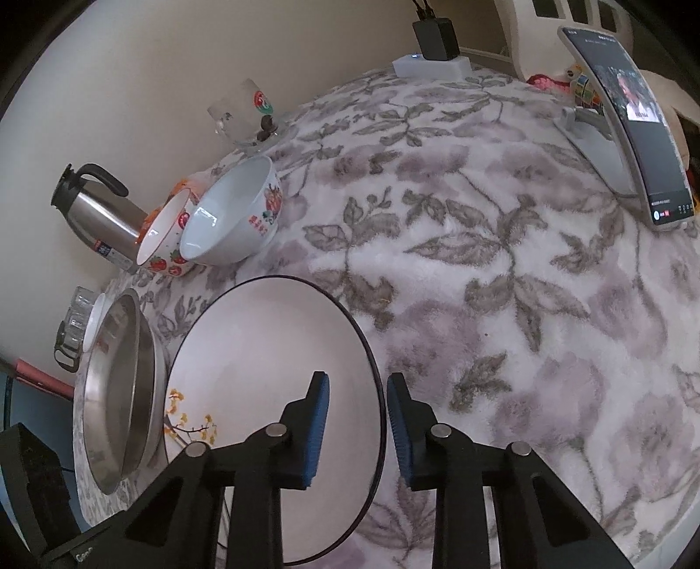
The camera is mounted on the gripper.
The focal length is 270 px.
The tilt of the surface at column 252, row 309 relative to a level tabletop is 39°.
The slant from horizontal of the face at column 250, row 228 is 73°.
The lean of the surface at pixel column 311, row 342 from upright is 62°.
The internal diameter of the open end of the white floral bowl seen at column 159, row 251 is 10.8 cm.
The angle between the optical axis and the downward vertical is 38°.
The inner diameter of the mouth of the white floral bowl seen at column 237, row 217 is 10.8 cm.
